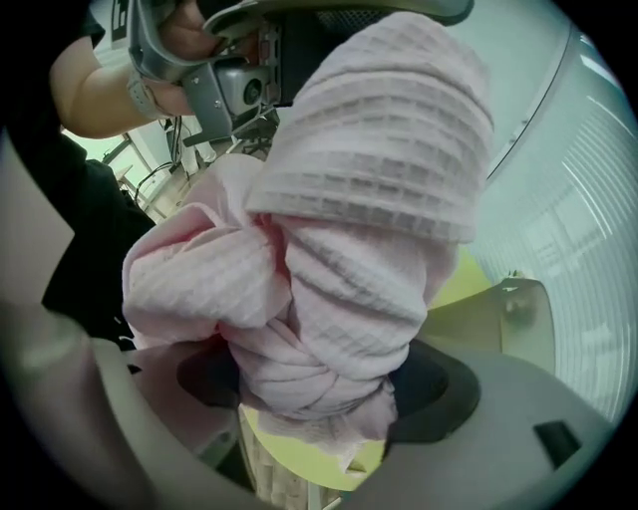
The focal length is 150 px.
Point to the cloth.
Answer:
[370, 199]

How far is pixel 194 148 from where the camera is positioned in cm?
143.9

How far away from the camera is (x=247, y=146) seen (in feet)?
5.64

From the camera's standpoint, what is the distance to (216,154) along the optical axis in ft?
5.50
